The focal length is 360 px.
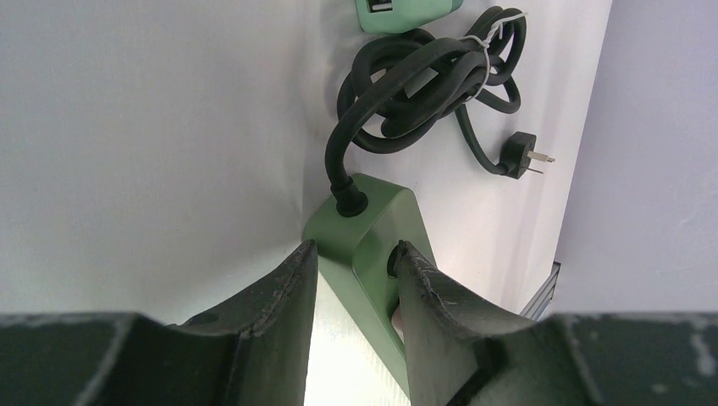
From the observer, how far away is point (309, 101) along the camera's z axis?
0.139m

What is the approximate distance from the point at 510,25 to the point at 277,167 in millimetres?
163

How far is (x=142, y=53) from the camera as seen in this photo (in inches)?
3.66

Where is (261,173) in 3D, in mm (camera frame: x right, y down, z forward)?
(-36, -11, 130)

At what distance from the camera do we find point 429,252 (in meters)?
0.177

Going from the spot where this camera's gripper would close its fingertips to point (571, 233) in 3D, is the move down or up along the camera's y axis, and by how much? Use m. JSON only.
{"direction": "down", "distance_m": 0.039}

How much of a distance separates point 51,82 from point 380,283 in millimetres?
122

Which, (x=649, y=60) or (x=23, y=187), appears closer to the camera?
(x=23, y=187)

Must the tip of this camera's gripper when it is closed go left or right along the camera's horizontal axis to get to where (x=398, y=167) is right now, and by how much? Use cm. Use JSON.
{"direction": "right", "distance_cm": 2.2}

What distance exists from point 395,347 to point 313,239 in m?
0.071

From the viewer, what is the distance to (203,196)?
0.378 feet

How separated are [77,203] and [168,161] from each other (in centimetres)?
2.4

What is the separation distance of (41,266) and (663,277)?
80.0cm

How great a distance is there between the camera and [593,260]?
26.58 inches

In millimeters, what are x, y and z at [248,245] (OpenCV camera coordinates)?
(-41, 15, 133)

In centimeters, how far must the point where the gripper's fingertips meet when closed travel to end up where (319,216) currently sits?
2.0

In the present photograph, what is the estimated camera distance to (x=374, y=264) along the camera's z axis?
146 mm

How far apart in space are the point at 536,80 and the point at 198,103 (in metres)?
0.333

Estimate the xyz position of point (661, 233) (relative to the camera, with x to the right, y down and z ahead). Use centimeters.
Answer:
(50.2, 4.9, 60.1)

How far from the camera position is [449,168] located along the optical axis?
9.67 inches

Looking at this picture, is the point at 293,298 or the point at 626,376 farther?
the point at 293,298

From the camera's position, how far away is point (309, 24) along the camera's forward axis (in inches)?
5.15

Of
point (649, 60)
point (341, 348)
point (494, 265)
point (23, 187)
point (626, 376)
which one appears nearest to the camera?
point (626, 376)

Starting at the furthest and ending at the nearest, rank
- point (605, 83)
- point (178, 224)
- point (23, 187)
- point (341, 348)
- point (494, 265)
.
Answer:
point (605, 83)
point (494, 265)
point (341, 348)
point (178, 224)
point (23, 187)

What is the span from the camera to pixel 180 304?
0.117m

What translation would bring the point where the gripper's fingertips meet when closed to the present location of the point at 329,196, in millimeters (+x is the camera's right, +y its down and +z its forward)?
(-12, -21, 9)
